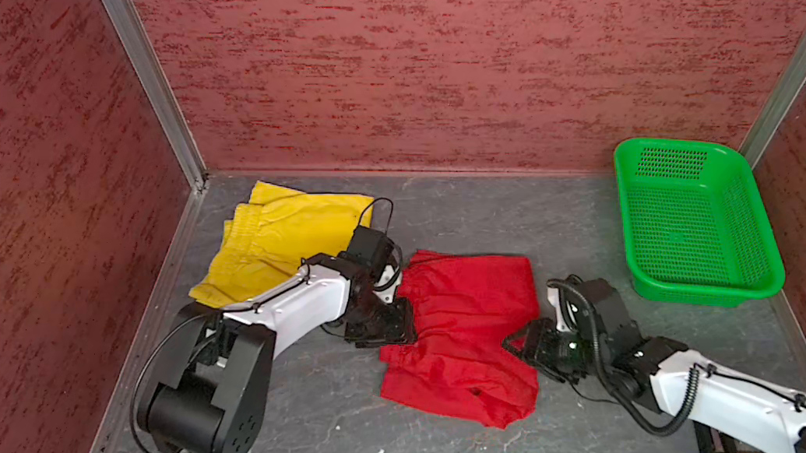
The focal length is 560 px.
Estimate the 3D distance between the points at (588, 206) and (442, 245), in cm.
32.7
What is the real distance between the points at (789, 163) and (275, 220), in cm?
101.0
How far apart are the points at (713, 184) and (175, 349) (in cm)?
107.3
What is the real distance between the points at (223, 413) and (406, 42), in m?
0.74
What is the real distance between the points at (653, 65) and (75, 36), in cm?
98.1
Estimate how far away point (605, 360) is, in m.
0.69
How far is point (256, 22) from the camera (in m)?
0.99
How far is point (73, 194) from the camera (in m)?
0.86
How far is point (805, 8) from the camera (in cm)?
97.9
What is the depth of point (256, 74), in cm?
107.3
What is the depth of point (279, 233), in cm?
108.4
